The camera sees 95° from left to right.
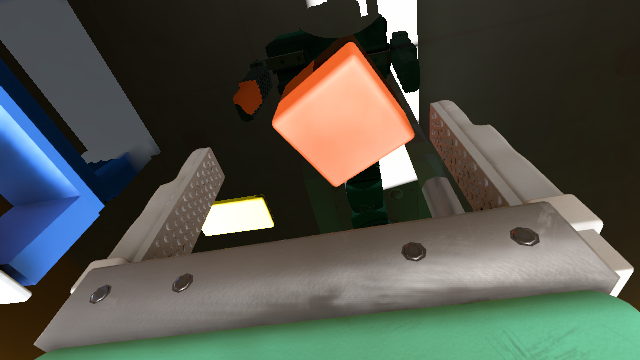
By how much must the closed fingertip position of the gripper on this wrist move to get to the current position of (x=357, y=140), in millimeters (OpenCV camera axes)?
(20, -2, 3)

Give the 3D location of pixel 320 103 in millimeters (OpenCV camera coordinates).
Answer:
(0, -37, 143)

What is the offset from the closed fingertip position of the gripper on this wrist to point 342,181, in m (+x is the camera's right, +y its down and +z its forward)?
(0.014, 0.020, 0.020)

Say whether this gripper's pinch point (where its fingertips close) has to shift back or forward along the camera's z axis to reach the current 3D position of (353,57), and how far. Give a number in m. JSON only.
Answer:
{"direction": "back", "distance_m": 0.021}

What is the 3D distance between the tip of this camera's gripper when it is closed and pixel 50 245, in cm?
18.5

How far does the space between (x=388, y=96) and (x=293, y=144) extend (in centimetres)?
5.5

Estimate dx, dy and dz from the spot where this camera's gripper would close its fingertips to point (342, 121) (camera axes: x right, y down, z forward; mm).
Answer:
(12, -10, -3)

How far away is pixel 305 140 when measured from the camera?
156 mm

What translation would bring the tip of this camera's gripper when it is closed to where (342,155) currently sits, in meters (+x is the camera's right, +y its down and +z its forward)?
(0.013, 0.006, 0.009)

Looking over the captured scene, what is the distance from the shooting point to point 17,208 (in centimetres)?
21.7

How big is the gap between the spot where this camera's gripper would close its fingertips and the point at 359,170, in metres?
0.031

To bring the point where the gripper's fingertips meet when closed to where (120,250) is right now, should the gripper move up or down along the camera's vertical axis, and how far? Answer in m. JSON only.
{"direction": "down", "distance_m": 0.043}

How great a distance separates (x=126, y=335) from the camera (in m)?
0.058

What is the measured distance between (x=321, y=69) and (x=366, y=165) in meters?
0.056

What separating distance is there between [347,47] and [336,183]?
0.239 feet

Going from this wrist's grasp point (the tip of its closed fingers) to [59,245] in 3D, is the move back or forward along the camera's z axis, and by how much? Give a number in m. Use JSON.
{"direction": "forward", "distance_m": 0.041}

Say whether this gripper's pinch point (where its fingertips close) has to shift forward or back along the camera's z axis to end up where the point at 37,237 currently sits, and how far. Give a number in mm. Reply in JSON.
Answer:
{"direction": "forward", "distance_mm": 29}

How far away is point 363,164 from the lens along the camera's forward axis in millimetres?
164

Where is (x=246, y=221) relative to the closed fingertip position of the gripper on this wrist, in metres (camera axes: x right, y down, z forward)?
(-0.057, 0.052, 0.079)

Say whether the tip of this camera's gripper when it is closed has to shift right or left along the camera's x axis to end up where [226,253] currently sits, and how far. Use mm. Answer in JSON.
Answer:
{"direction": "left", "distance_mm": 22}
